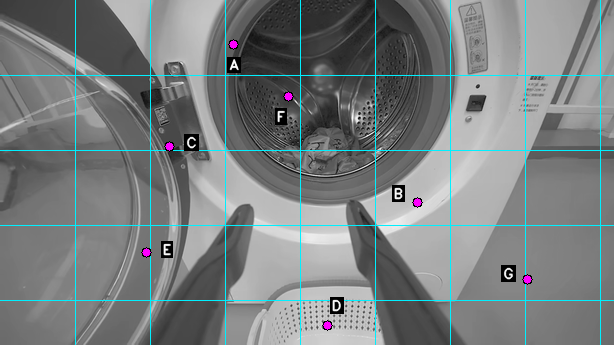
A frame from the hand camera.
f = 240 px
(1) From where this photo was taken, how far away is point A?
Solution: 26.9 cm
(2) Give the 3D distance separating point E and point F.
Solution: 48.8 cm
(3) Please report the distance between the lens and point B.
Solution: 37.3 cm
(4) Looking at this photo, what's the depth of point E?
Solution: 21.1 cm
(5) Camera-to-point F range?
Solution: 60.9 cm
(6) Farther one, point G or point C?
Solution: Point G
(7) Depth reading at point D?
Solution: 46.4 cm
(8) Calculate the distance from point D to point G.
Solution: 49.8 cm
